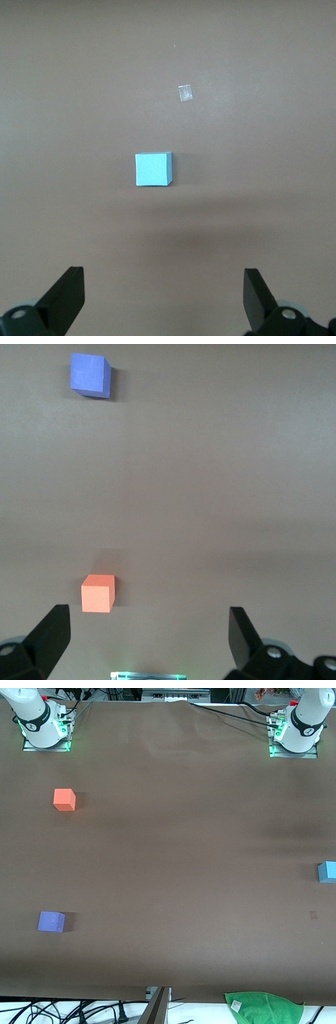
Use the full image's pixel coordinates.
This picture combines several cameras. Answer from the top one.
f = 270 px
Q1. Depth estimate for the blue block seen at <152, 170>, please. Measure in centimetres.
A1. 49.8 centimetres

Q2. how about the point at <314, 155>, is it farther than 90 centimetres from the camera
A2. Nope

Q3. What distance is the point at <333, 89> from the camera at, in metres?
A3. 0.495 metres

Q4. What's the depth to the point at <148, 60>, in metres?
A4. 0.542 metres

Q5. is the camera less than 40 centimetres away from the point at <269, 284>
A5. Nope

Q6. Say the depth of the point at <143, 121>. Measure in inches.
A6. 22.0 inches

